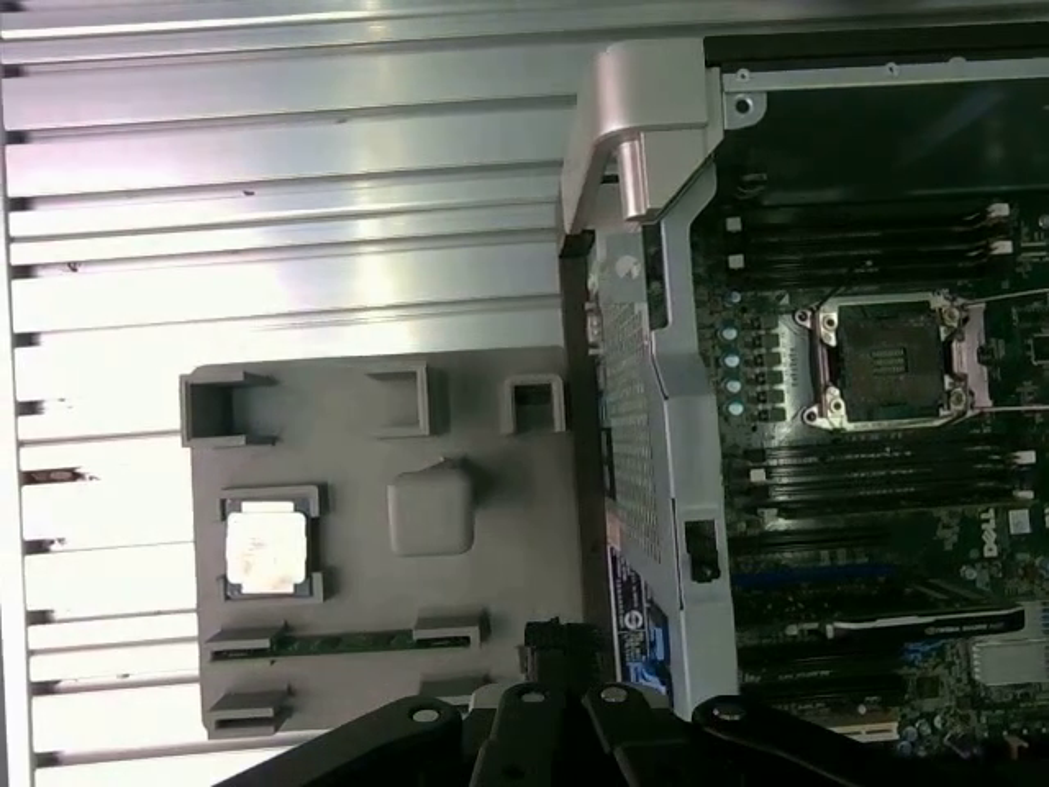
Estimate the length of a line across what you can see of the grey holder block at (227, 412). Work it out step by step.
True size ≈ 3.9 cm
Endpoints: (227, 371), (227, 446)
Apparent size = 446 - 371 = 75 px
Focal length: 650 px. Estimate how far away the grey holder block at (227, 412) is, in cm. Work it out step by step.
Distance from the camera = focal length × true size / apparent size = 650 × 3.9 / 75 = 33.8 cm
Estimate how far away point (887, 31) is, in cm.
21.3
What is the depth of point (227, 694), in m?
0.355
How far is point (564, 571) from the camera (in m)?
0.366
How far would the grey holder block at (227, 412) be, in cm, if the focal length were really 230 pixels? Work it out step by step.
Distance from the camera = focal length × true size / apparent size = 230 × 3.9 / 75 = 12.0 cm
